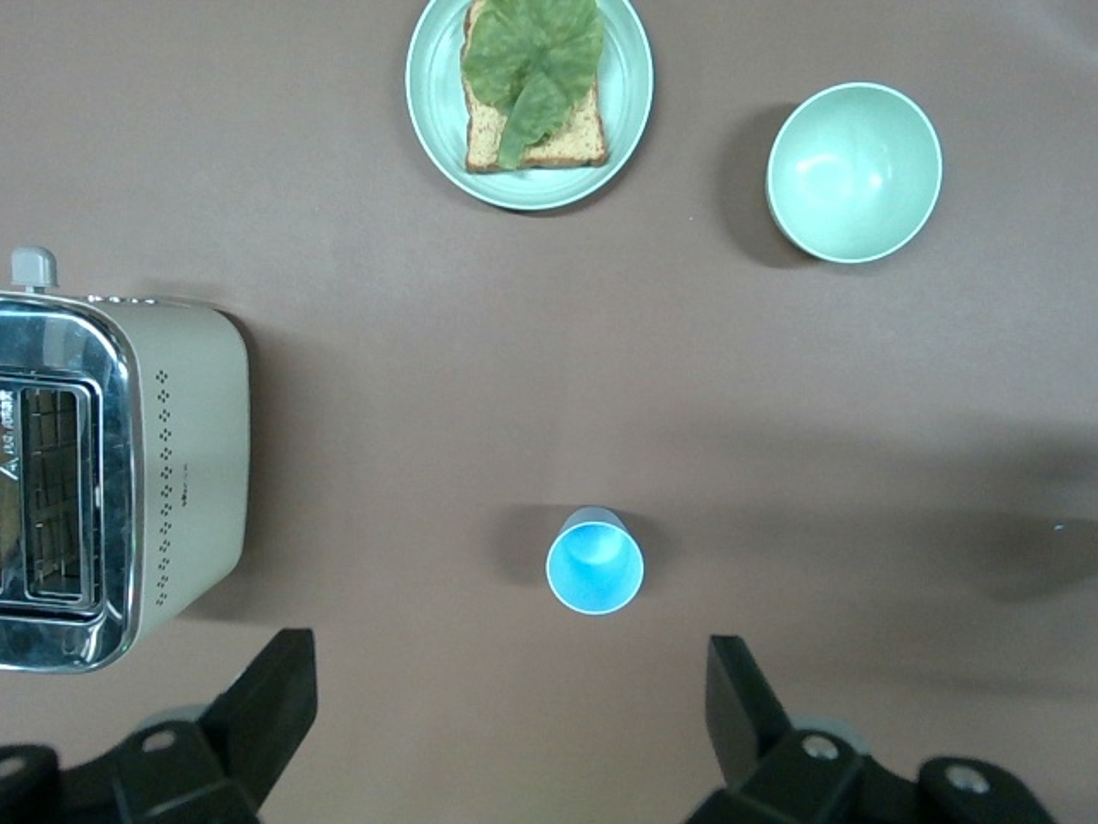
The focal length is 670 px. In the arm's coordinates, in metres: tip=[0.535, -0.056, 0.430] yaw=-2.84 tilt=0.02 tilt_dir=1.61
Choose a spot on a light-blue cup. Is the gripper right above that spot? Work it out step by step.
Light-blue cup: at (596, 562)
Spot straight below the gripper: (545, 438)
Gap right in the picture ≈ 0.043 m
Gap up in the picture ≈ -0.112 m
Picture right, in the arm's axes = (cos(yaw), sin(yaw)) = (cos(-2.84), sin(-2.84)) = (-0.955, -0.297)
Picture up, in the arm's axes = (-sin(yaw), cos(yaw)) = (0.297, -0.955)
Move = gap right · picture right + gap up · picture up = 0.043 · (-0.955, -0.297) + (-0.112) · (0.297, -0.955) = (-0.074, 0.094) m
Target = tip + move = (0.535, -0.056) + (-0.074, 0.094) = (0.461, 0.038) m
Distance to move = √((-0.074)² + 0.094²) = 0.120 m
Lined up (within 0.02 m)? 0.120 ≥ 0.02, so no
